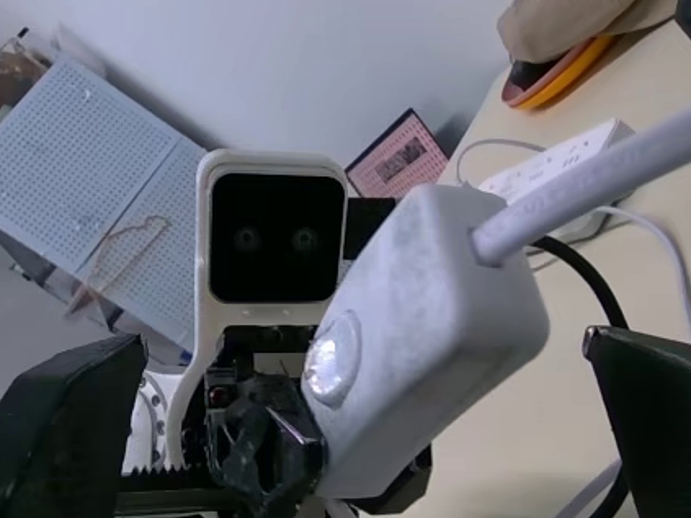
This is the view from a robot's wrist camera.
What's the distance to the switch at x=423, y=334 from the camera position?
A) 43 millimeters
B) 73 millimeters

B) 73 millimeters

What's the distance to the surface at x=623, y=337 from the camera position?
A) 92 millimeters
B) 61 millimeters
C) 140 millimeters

A) 92 millimeters

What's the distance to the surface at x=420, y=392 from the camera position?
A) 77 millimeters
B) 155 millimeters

A) 77 millimeters

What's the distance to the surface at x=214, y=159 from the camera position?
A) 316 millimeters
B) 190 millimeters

B) 190 millimeters

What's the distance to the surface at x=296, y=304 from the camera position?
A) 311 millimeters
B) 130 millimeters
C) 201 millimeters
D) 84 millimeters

C) 201 millimeters

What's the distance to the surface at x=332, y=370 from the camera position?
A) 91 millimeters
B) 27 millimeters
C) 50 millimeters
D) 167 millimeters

A) 91 millimeters

